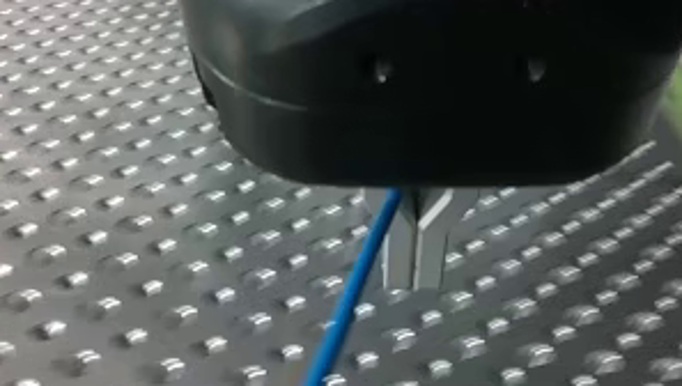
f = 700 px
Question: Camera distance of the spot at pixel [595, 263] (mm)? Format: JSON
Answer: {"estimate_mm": 237}

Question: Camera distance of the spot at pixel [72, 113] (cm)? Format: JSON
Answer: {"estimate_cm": 27.6}

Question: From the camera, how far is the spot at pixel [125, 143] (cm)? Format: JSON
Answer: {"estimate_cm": 26.2}

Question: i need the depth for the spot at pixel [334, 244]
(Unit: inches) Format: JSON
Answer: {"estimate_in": 8.8}

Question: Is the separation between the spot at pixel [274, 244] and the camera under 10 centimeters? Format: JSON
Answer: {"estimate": false}

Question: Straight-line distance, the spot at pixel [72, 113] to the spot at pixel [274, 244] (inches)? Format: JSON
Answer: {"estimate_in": 4.3}

